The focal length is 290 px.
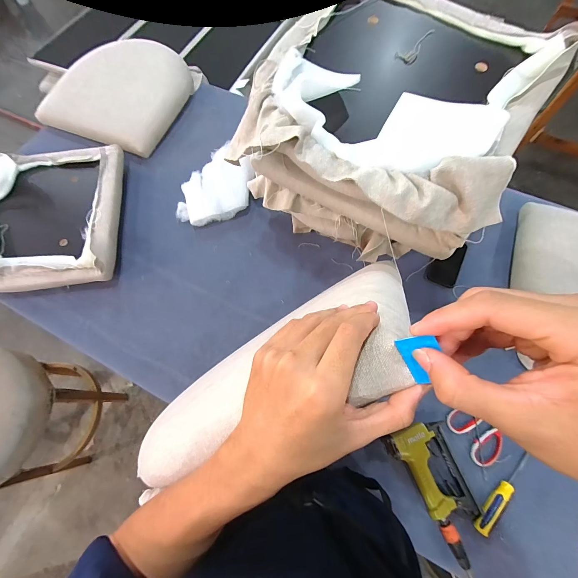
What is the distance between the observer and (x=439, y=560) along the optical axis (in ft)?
1.849

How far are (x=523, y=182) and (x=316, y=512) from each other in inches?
90.34

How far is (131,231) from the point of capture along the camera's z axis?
846 millimetres

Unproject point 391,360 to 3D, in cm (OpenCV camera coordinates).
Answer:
(7.0, 4.9, 19.6)

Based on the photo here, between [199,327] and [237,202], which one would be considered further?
[237,202]

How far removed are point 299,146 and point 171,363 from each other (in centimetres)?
57.8

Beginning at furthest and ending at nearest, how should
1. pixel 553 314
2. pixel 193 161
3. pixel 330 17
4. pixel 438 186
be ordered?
pixel 193 161 → pixel 330 17 → pixel 438 186 → pixel 553 314

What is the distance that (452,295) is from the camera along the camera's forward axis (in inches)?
29.99

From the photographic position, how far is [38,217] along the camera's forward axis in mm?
815

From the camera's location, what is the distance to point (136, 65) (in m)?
0.969

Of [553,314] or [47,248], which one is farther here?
[47,248]

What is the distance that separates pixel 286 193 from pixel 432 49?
38.9 centimetres

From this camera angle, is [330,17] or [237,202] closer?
[330,17]

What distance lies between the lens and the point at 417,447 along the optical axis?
23.70 inches

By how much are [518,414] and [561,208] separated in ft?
3.092

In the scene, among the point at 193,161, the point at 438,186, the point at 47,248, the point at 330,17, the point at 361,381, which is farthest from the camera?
the point at 193,161

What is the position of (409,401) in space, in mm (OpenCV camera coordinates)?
(81, 75, 191)

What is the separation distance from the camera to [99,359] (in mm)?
700

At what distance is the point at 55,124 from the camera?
3.103ft

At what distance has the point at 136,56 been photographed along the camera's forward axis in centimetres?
98.1

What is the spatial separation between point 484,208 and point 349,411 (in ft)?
1.319

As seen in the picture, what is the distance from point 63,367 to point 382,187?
1.437 m

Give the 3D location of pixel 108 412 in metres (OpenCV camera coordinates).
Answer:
(-0.863, 0.592, 1.368)
